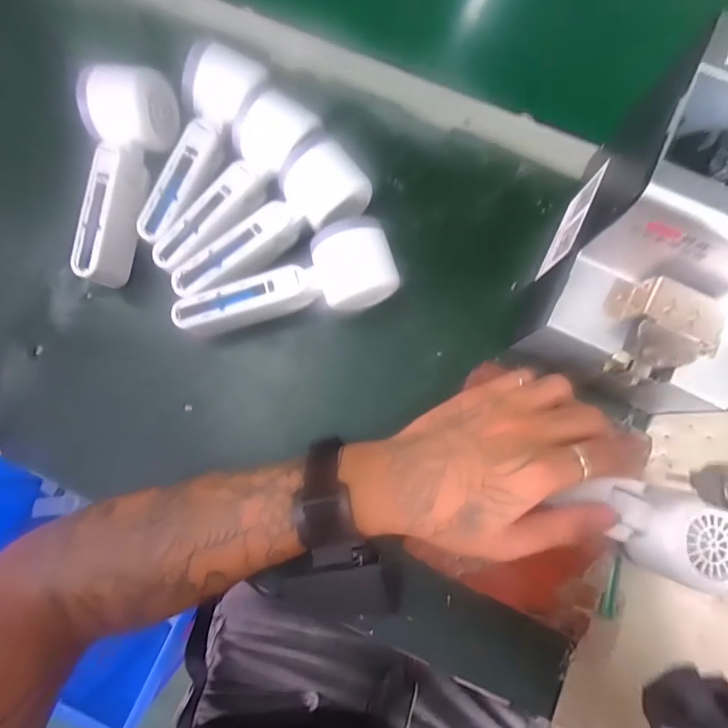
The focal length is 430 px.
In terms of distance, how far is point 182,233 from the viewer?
0.325 metres

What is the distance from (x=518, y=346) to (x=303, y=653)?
35.4cm

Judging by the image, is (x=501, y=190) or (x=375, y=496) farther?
(x=501, y=190)

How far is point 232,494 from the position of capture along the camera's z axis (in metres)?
0.267

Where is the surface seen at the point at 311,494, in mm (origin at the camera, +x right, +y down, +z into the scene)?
(-31, 78, 259)

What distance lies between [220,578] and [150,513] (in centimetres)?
5.9

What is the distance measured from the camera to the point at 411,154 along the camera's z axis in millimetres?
369

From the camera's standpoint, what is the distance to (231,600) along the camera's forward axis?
47.3cm

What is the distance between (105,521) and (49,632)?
0.195 feet

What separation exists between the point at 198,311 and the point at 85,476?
196 mm

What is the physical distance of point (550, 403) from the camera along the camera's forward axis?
26.1 centimetres

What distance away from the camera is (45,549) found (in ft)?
0.846

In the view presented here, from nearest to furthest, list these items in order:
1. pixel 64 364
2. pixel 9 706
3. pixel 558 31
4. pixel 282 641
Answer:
pixel 9 706 → pixel 64 364 → pixel 282 641 → pixel 558 31

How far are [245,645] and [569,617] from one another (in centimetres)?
31.5

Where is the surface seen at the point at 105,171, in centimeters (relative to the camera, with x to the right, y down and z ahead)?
(-19.0, -14.2, 31.9)

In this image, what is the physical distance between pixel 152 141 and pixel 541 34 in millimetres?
513

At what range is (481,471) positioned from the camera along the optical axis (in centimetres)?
24.2

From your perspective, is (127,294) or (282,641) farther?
(282,641)

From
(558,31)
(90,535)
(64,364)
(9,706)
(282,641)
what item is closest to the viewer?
(9,706)

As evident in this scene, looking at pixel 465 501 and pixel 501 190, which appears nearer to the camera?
pixel 465 501

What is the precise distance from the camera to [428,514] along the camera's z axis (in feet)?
0.825

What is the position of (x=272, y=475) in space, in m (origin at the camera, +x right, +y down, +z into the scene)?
(-0.057, 0.070, 0.272)

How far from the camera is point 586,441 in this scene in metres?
0.249
